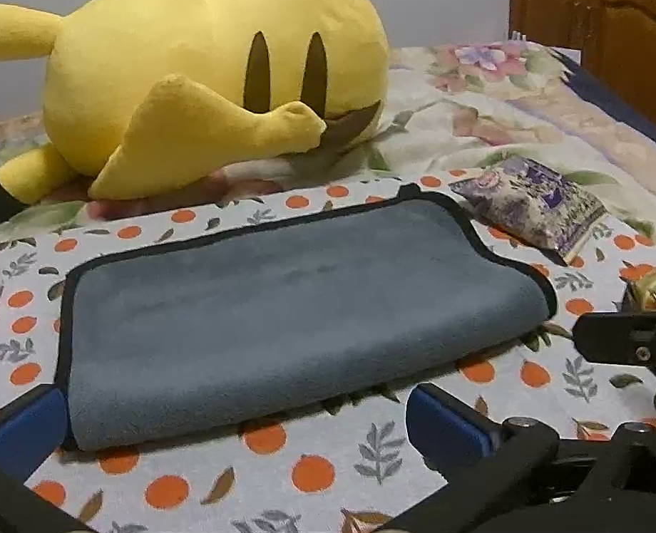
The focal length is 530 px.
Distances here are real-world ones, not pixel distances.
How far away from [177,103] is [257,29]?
152 millimetres

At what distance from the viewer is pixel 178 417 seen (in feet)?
0.82

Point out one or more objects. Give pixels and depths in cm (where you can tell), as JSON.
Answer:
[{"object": "orange-print cloth", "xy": [235, 484], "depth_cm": 23.3}, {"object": "yellow plush toy", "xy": [205, 85]}, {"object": "grey towel", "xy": [277, 307], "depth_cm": 33.1}]

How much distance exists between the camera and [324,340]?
29.4 cm

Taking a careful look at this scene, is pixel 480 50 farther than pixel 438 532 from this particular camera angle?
Yes

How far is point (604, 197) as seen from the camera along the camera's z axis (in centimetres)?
53.1

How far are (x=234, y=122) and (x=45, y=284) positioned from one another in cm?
21.6

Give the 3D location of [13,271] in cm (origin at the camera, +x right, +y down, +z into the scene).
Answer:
(-25.5, 0.4, 38.0)

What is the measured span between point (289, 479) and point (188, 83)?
32.4 cm

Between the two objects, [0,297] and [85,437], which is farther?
[0,297]

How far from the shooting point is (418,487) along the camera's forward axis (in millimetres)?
236

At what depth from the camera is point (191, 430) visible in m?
0.25

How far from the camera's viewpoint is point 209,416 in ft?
0.83

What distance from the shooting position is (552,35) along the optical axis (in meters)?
1.59

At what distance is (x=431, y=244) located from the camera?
0.39 meters

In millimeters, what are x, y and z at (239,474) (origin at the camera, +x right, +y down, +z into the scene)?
(-40, 100, 238)

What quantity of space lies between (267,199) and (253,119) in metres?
0.07
